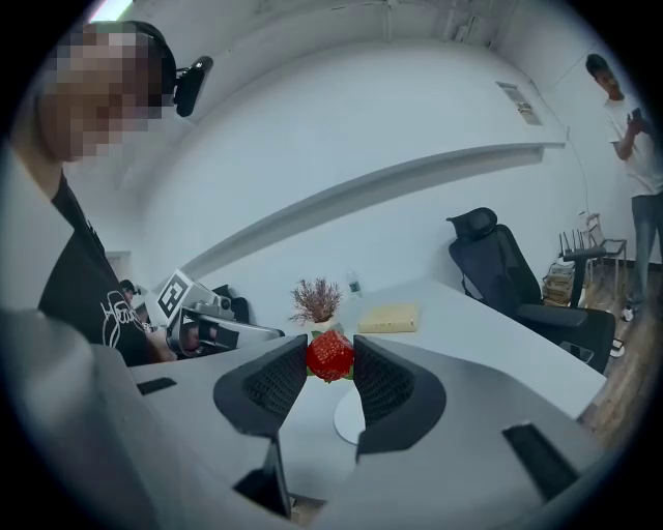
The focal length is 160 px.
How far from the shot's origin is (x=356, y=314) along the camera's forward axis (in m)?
0.78

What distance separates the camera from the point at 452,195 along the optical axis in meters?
0.88

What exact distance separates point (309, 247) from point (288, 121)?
960 millimetres

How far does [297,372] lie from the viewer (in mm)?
92

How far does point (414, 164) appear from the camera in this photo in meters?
0.83

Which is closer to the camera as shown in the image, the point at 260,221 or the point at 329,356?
the point at 329,356

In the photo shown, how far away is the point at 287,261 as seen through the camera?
113.2 cm

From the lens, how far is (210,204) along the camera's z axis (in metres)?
1.07

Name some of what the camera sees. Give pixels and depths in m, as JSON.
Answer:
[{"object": "strawberry", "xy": [328, 358], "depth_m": 0.100}]

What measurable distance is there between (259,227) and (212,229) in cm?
43.0

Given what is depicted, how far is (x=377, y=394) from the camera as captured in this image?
0.07m

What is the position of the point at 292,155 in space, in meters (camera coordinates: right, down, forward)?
(-0.263, -0.715, 0.911)

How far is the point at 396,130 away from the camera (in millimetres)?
778

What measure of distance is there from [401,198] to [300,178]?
2.192 feet

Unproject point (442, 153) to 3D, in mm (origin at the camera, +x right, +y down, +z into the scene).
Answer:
(696, -687, 744)

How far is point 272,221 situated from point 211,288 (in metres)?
0.96

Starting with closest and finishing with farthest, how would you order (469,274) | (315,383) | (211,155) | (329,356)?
(329,356) → (315,383) → (469,274) → (211,155)

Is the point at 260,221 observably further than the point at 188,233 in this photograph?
No
